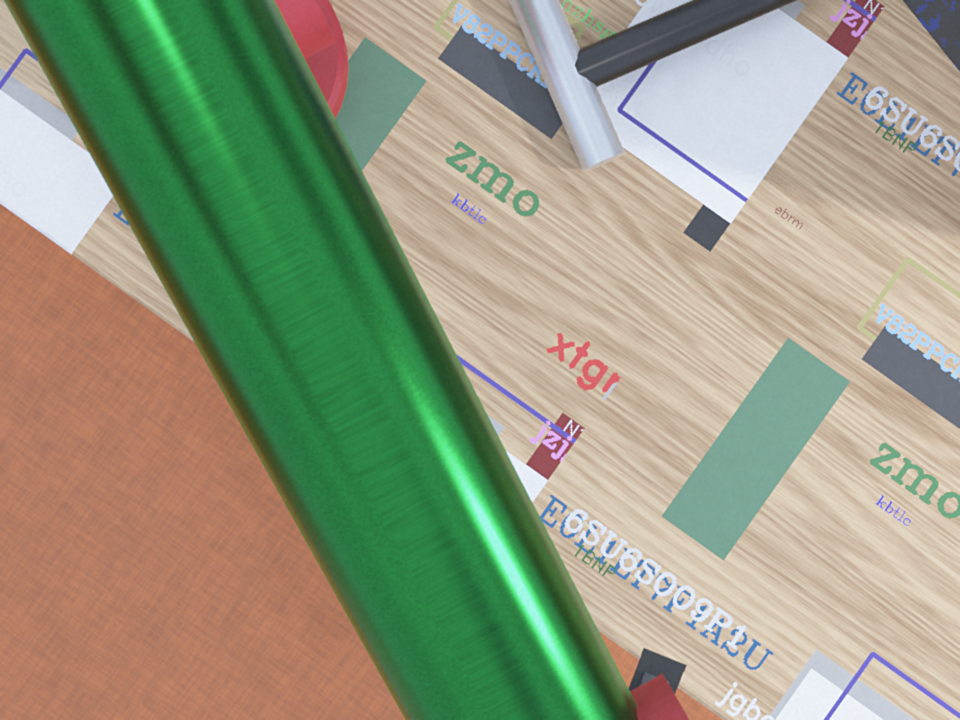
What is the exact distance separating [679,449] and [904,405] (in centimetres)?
13.7

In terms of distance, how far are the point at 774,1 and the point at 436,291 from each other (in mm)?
262

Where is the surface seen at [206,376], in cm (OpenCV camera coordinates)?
(-28.7, 1.7, 195.8)

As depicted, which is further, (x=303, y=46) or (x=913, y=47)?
(x=913, y=47)

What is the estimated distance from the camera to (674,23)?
1.090 meters

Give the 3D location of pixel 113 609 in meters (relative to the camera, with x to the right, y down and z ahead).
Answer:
(-0.384, 0.261, 1.952)

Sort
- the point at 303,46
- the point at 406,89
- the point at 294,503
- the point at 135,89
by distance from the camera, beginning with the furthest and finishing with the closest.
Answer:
the point at 406,89, the point at 303,46, the point at 294,503, the point at 135,89

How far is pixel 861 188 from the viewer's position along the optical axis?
1.114 meters

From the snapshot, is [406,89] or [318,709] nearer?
[406,89]

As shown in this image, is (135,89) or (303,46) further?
(303,46)

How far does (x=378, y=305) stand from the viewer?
0.608 metres

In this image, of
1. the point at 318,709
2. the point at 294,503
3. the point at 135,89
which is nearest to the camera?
the point at 135,89

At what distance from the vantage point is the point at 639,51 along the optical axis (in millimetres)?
1091

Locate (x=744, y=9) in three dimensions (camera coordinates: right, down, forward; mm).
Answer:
(155, -205, 1092)

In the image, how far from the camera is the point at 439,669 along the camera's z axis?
2.094 ft

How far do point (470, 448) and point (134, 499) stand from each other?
1377mm

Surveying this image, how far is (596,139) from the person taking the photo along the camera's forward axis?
1.087 meters

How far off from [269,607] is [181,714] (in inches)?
5.68

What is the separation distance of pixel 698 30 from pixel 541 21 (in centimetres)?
9.2

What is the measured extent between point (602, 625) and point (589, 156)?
27.7 centimetres

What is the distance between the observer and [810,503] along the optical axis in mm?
1109

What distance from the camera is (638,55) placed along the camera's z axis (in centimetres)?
109.1

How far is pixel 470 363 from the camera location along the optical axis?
3.646ft
